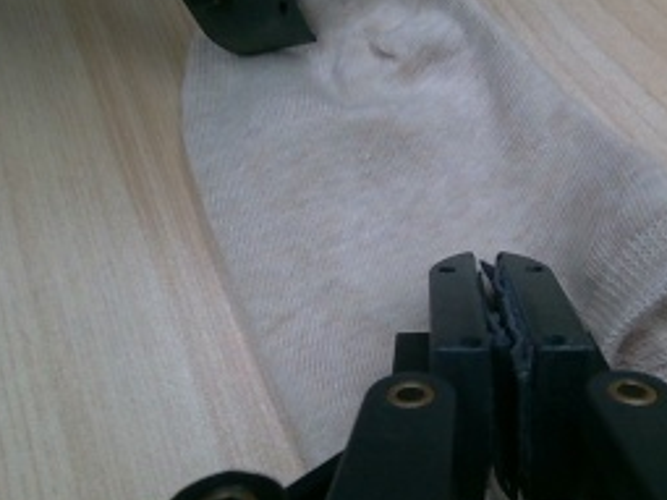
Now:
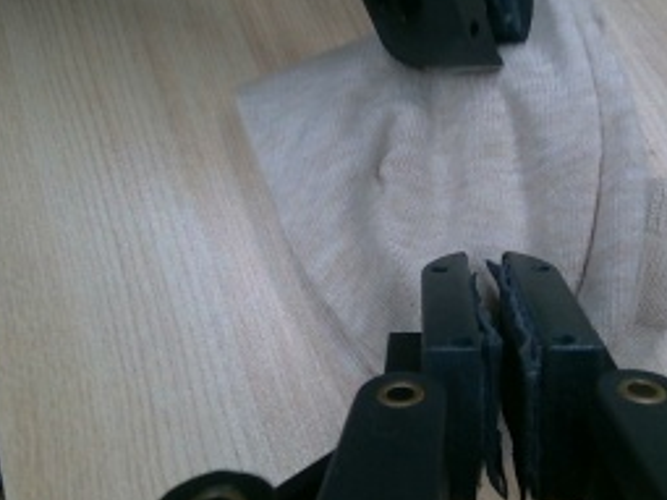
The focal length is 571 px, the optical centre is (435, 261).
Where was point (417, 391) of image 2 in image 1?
on the gripper
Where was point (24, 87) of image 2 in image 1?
out of view
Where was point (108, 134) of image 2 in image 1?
out of view
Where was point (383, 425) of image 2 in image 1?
on the gripper
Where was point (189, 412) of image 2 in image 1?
out of view
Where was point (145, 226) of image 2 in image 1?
out of view
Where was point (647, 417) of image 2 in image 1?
on the gripper
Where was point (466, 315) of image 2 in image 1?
on the gripper
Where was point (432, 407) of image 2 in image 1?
on the gripper
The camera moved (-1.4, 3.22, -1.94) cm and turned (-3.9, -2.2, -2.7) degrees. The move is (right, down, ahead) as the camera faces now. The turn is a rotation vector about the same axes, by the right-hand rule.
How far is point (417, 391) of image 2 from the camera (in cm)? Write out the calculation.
Same point in image 1: it moves with the camera, so can't triangulate
Estimated depth ≈ 6.2 cm
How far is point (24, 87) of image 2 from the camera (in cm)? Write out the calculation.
Same point in image 1: out of view, so can't triangulate
Estimated depth ≈ 15.1 cm
